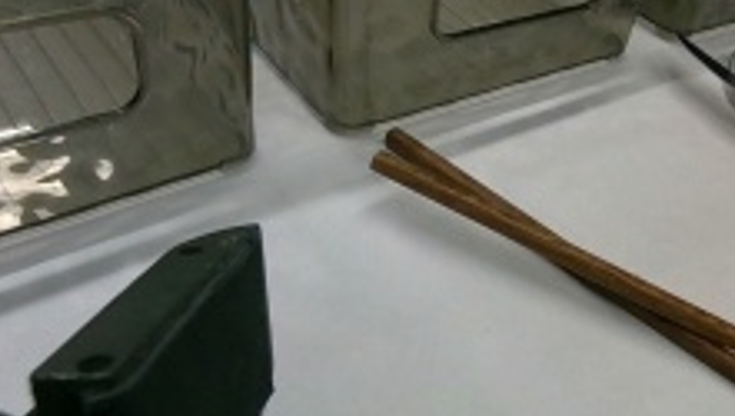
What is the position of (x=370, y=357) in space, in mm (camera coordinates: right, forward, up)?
(2, 187, -38)

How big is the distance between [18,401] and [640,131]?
0.725 feet

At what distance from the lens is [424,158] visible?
23.4 centimetres

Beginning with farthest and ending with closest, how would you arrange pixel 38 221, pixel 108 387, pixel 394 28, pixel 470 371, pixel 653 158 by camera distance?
pixel 653 158 > pixel 394 28 > pixel 38 221 > pixel 470 371 > pixel 108 387

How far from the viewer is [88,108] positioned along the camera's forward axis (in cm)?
23.1

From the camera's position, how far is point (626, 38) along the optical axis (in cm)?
30.5

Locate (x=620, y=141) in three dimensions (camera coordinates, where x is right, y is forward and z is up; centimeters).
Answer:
(9.7, 26.6, 2.6)

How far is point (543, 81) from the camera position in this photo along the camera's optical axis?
29.5 centimetres

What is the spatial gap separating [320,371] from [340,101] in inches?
3.97

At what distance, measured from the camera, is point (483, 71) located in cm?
26.9

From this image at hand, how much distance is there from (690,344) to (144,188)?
0.538 ft

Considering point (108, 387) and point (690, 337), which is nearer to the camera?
point (108, 387)

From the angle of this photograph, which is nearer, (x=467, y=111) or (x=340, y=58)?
(x=340, y=58)

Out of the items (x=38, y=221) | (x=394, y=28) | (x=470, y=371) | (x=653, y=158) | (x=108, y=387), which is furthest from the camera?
(x=653, y=158)

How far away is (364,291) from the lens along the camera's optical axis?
0.20 meters

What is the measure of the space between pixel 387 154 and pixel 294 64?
5.7cm

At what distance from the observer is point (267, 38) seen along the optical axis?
0.914 ft

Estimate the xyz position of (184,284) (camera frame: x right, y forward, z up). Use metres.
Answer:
(-0.018, 0.078, -0.008)

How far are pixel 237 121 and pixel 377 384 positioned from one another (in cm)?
9.6

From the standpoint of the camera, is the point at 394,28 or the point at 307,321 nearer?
the point at 307,321

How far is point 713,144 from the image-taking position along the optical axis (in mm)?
268

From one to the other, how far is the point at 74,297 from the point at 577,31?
20.4cm

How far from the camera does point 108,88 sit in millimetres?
237
